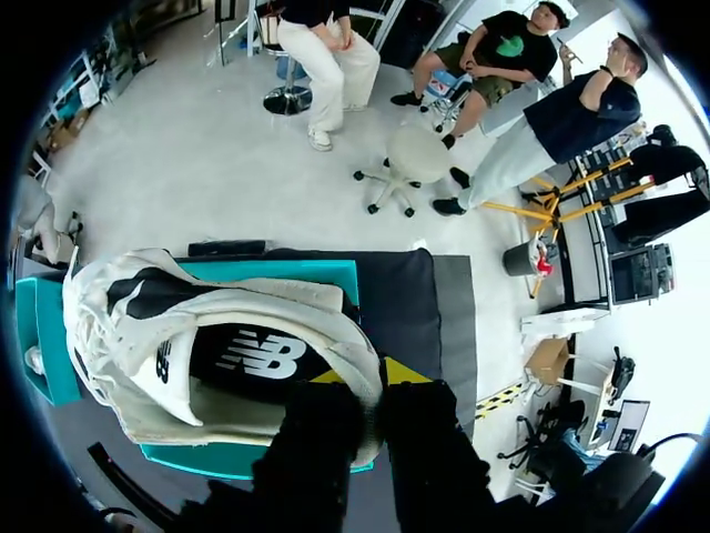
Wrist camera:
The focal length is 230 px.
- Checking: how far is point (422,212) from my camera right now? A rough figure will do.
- Roughly 145 centimetres from the viewpoint.
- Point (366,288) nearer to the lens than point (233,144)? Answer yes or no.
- yes
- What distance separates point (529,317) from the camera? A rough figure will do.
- Roughly 154 centimetres from the viewpoint.
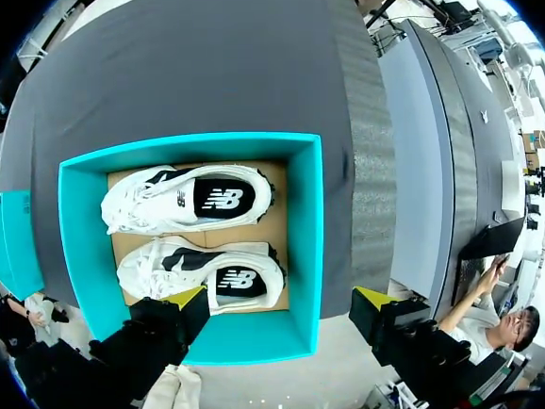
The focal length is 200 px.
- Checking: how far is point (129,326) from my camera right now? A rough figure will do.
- Roughly 5 centimetres from the viewpoint.
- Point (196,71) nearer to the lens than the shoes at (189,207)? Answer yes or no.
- no
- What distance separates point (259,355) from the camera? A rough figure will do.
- Roughly 22 centimetres from the viewpoint.
